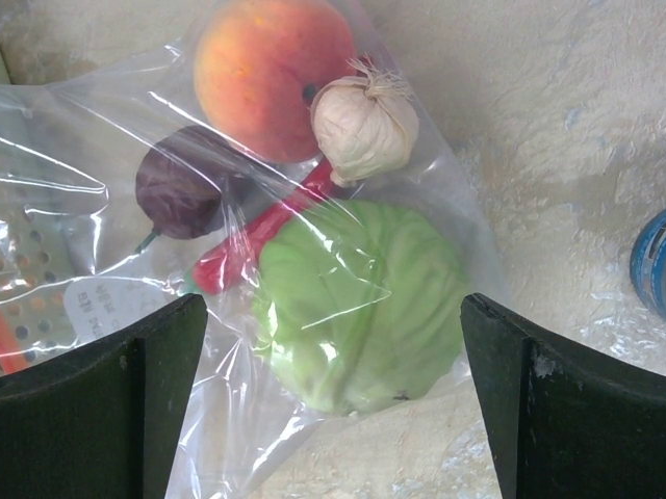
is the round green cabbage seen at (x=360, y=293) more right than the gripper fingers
yes
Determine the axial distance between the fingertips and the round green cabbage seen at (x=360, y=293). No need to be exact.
1 in or so.
